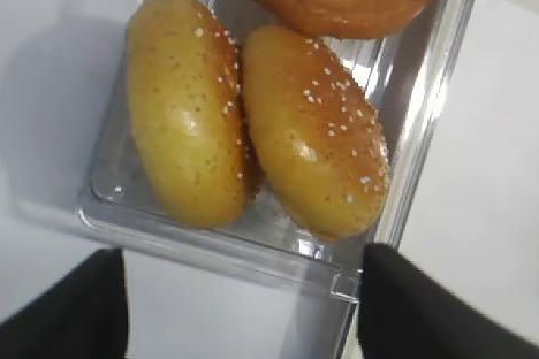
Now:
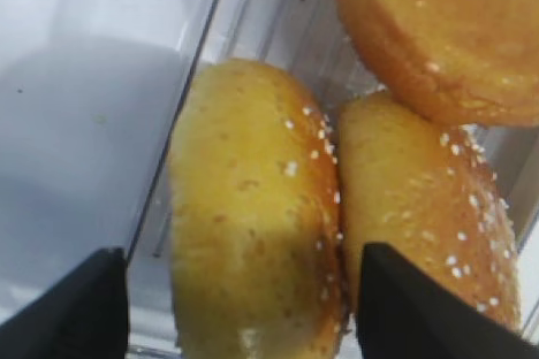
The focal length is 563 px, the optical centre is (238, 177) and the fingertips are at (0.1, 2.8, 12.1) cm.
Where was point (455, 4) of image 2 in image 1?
out of view
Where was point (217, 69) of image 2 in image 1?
out of view
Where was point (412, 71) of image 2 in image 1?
out of view
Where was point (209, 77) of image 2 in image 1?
[145, 5]
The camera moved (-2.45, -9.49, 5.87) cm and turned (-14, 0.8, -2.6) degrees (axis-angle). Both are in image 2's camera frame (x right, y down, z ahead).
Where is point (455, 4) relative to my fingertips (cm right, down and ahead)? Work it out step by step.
Same point in image 1: out of view, so can't triangulate
Depth by eye ≈ 13.6 cm
Right of the camera = (x − centre x) × depth / focal length = (455 − 238) × 13.6 / 563 = 5.2 cm
Down from the camera = (y − centre y) × depth / focal length = (4 − 177) × 13.6 / 563 = -4.2 cm
From the fingertips = (right, down, depth) − fingertips = (5.2, -4.2, 13.6) − (0.1, 2.8, 12.1) = (5.1, -7.0, 1.5) cm
Between the fingers? no
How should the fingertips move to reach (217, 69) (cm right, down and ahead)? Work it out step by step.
Same point in image 1: out of view, so can't triangulate
Depth by eye ≈ 13.2 cm
Right of the camera = (x − centre x) × depth / focal length = (217 − 238) × 13.2 / 563 = -0.5 cm
Down from the camera = (y − centre y) × depth / focal length = (69 − 177) × 13.2 / 563 = -2.5 cm
From the fingertips = (right, down, depth) − fingertips = (-0.5, -2.5, 13.2) − (0.1, 2.8, 12.1) = (-0.6, -5.3, 1.1) cm
Between the fingers? no
